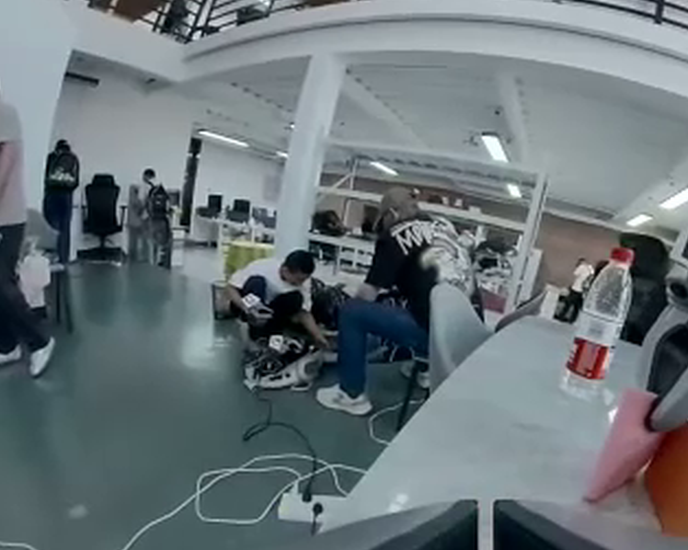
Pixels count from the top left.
Range to point (x=465, y=305)?
Answer: about 0.89 m
Please compute the straight-line distance between point (x=535, y=143) and point (x=443, y=95).
Answer: about 1.34 m
What distance separates point (x=426, y=69) from the camera?
Answer: about 3.13 m
Please tell me the depth of point (x=443, y=95) as seen from the camera.
Answer: about 3.54 m
Looking at this photo, what's the depth of point (x=502, y=244)?
Answer: about 2.36 m
At what distance from the camera does point (x=336, y=128) appear?
Answer: about 5.08 m
